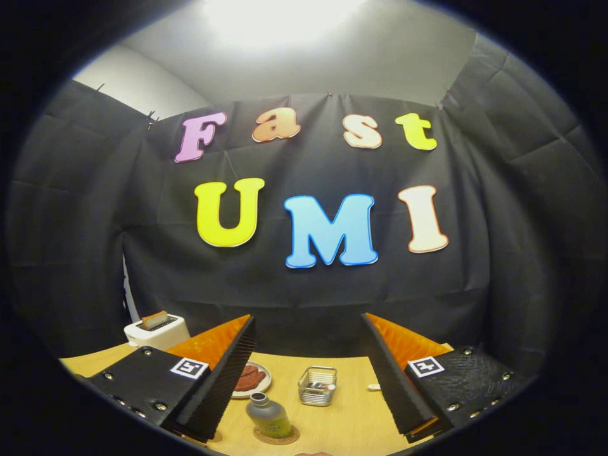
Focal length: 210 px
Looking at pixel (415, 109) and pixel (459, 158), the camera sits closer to pixel (459, 158).
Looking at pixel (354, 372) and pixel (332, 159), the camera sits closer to pixel (354, 372).
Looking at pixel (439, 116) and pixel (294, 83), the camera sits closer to pixel (439, 116).
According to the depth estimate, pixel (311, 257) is 70 cm from the camera.
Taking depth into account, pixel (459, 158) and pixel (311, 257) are 83 cm apart.
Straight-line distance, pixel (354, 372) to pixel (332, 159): 85 cm.
